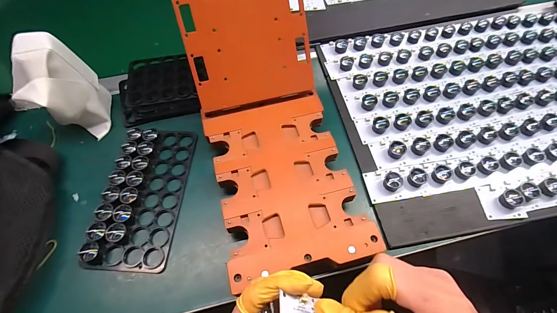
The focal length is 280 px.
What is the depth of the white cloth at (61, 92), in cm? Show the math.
Edges: (16, 34), (103, 137)
Real size ≈ 18.6 cm
Size in the image = sqrt((103 - 16)^2 + (137 - 34)^2) = 135 px
Distance = focal length * real size / size in the image = 280 * 18.6 / 135 = 38.6 cm
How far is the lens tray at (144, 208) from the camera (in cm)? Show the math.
Edges: (155, 129), (118, 271)
Real size ≈ 19.1 cm
Size in the image = sqrt((155 - 118)^2 + (271 - 129)^2) = 147 px
Distance = focal length * real size / size in the image = 280 * 19.1 / 147 = 36.4 cm
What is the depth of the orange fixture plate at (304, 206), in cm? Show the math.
Edges: (259, 106), (306, 265)
Real size ≈ 21.3 cm
Size in the image = sqrt((306 - 259)^2 + (265 - 106)^2) = 166 px
Distance = focal length * real size / size in the image = 280 * 21.3 / 166 = 35.9 cm
